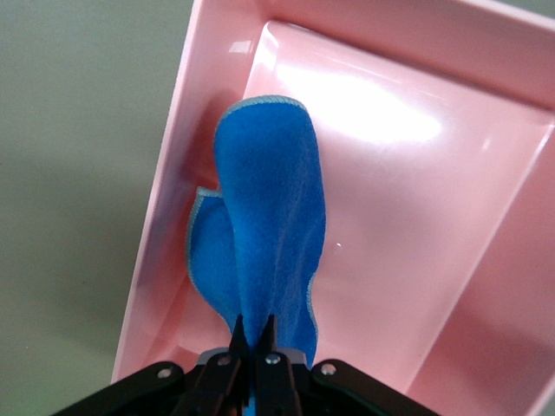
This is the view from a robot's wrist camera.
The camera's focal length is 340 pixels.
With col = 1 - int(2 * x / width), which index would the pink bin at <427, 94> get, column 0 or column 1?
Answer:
column 0
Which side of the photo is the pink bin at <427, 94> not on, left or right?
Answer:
left
